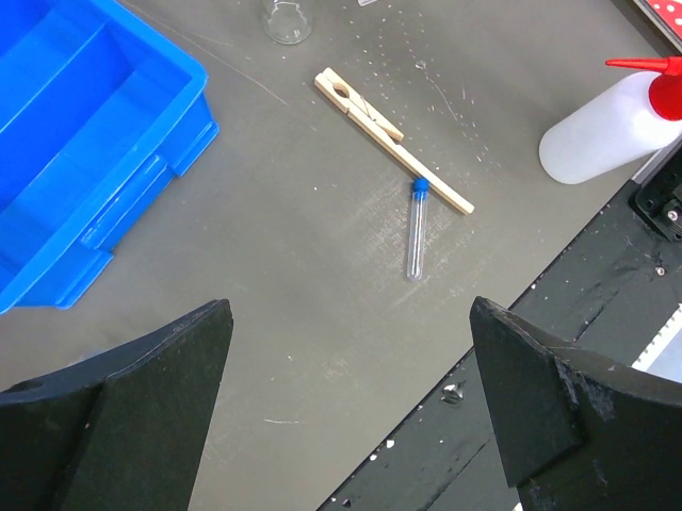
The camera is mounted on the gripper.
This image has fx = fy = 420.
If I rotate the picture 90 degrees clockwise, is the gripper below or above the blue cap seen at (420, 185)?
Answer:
above
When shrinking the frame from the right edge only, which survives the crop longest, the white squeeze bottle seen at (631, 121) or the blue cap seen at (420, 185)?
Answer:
the blue cap
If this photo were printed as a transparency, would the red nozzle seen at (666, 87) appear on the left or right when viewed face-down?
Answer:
left
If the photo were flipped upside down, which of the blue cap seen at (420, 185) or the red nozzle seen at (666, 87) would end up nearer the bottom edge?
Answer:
the red nozzle
